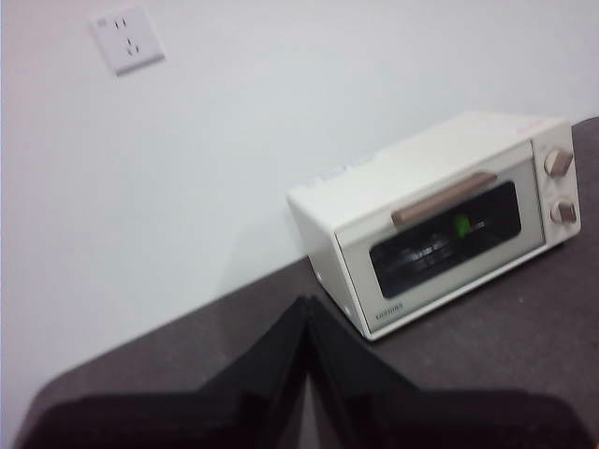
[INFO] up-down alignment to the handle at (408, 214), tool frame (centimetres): down 9.2
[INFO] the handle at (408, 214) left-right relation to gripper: right
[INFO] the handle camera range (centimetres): 49.9
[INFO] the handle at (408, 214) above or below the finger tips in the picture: above
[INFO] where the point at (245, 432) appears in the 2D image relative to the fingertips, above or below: below
